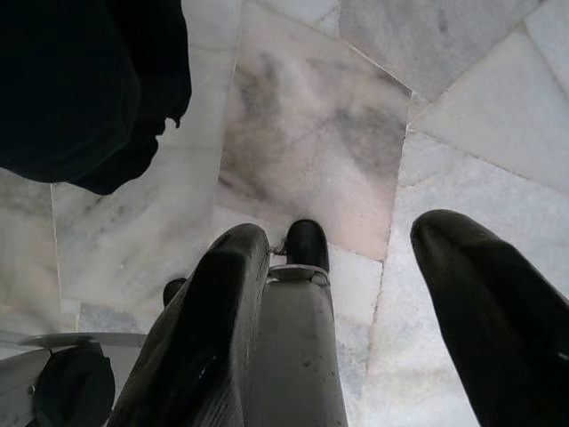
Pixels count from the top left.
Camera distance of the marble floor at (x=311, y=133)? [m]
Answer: I'd estimate 0.63m.
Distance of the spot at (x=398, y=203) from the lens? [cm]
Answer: About 62cm.
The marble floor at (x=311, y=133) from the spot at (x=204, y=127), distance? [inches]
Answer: About 8in apart.
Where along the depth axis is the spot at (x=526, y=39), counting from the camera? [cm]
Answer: 59cm, roughly.
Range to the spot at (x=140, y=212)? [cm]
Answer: 66cm.
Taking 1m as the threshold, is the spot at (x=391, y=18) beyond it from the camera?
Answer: No.
